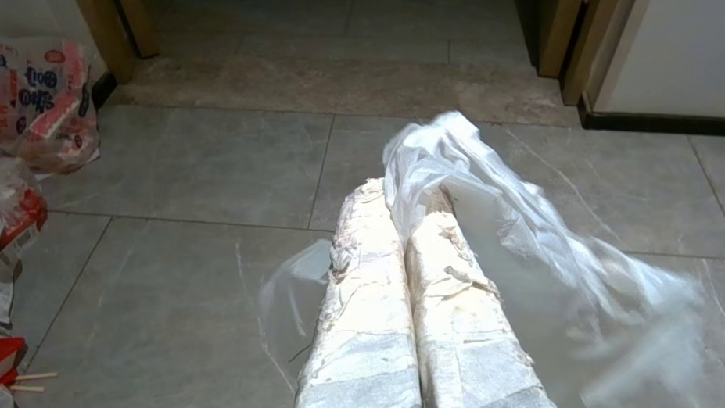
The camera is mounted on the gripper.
depth reading for the floor tiles at pixel (181, 309): 33.9 inches
the spot at pixel (273, 233) observed depth: 38.4 inches
depth of the spot at pixel (72, 49): 42.9 inches
the spot at pixel (611, 80) camera range: 42.7 inches
real distance the spot at pixel (273, 233) to the floor tiles at pixel (181, 309): 8.7 inches
viewer distance to the spot at pixel (74, 109): 42.2 inches
